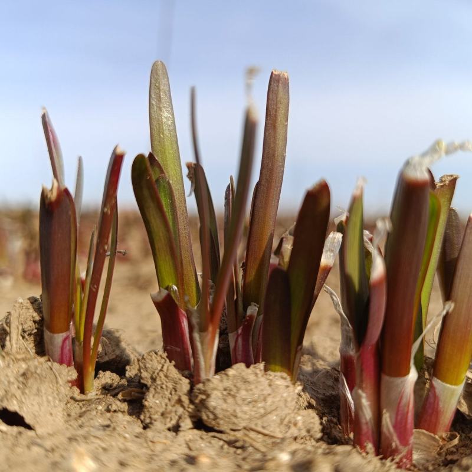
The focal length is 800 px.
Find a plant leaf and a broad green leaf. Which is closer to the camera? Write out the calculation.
Plant leaf: at (233, 232), depth ≈ 21.4 cm
Broad green leaf: at (172, 169), depth ≈ 25.4 cm
Depths: 21.4 < 25.4
Closer: plant leaf
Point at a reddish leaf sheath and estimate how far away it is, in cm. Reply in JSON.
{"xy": [402, 310], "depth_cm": 21.3}
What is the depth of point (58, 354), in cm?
25.3
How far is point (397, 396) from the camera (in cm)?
21.9
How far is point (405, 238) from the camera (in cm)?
20.7
